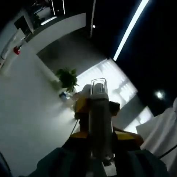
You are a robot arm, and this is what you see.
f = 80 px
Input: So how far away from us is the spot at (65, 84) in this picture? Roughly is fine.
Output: 42 inches.
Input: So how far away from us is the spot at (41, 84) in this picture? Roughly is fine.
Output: 24 inches.
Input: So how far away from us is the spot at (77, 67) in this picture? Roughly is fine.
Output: 102 inches.
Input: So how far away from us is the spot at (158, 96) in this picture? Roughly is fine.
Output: 73 inches.
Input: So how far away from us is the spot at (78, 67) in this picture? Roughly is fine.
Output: 102 inches.
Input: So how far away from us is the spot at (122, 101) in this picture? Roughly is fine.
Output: 91 inches.
